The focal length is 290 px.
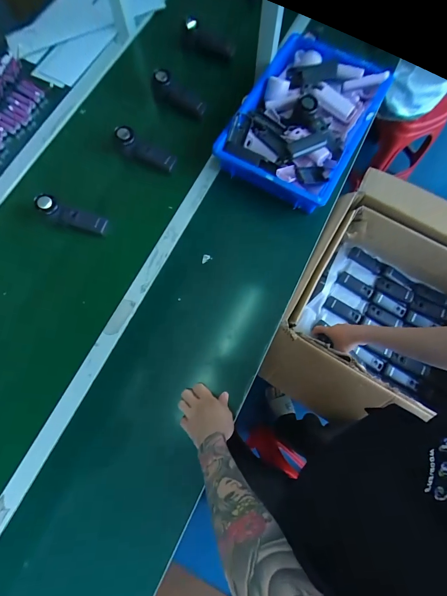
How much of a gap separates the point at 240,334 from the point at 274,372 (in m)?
0.309

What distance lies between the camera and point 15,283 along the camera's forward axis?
0.680m

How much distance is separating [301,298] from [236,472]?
411 millimetres

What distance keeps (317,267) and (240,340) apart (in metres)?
0.441

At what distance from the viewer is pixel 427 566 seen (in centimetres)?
35.4

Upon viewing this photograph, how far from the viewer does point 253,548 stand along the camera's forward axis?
0.911 feet

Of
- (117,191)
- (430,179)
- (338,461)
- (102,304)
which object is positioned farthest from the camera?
(430,179)

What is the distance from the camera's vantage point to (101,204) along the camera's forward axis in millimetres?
888

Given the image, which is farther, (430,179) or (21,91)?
(430,179)

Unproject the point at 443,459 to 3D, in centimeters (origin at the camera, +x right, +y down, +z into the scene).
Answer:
(18.8, 13.8, 25.0)

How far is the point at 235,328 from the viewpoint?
1.025 meters

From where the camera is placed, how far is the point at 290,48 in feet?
2.527

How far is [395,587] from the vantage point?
1.147ft

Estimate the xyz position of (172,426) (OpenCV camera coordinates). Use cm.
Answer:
(-16.5, 41.4, 94.6)

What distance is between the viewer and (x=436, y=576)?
13.48 inches

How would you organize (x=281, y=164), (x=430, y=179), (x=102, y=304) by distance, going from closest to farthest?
(x=281, y=164)
(x=102, y=304)
(x=430, y=179)

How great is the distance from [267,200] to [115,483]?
881mm

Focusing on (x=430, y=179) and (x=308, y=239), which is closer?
(x=308, y=239)

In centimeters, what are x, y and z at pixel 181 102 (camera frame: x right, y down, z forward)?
(-12.3, -57.3, 85.6)

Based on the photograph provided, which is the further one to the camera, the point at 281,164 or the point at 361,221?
the point at 361,221

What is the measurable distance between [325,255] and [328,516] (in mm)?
525

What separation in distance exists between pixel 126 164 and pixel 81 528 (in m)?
0.930

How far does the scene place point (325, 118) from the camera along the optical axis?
0.705 metres
